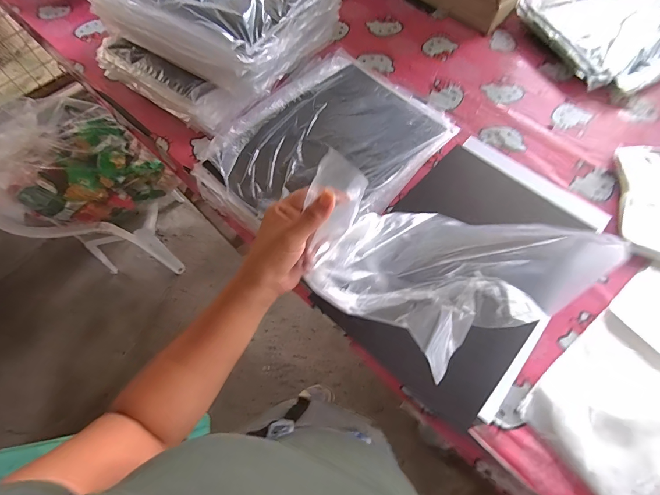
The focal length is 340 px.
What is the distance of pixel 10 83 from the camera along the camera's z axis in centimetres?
119.5

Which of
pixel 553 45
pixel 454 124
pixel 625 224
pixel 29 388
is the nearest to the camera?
pixel 625 224

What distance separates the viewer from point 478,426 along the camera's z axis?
43.5 cm

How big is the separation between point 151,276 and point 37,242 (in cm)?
58.9

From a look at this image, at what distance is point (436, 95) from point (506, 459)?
648 millimetres

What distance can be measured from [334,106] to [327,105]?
0.047 feet

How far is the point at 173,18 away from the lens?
1.886 feet

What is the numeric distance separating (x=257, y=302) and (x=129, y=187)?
96.4cm

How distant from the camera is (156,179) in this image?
118.6 centimetres

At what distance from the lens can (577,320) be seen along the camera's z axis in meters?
0.498

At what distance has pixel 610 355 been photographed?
1.525ft

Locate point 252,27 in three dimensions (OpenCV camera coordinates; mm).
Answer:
(-132, -376, 576)

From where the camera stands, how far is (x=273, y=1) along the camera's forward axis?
0.608 metres

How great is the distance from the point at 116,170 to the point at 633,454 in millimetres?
1269

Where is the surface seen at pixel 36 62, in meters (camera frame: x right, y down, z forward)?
(-1.059, -0.668, 1.219)

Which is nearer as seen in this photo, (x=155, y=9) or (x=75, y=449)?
(x=75, y=449)

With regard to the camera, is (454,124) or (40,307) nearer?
(454,124)

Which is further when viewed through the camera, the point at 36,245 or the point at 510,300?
the point at 36,245

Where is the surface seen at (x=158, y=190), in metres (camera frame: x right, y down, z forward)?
(-0.619, -0.206, 1.214)

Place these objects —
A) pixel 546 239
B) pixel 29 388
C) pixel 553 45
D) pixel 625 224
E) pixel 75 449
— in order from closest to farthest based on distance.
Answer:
pixel 75 449 < pixel 546 239 < pixel 625 224 < pixel 553 45 < pixel 29 388

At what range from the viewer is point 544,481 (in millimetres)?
409

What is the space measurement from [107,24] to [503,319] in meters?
0.870

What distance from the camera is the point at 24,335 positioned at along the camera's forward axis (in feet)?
4.477
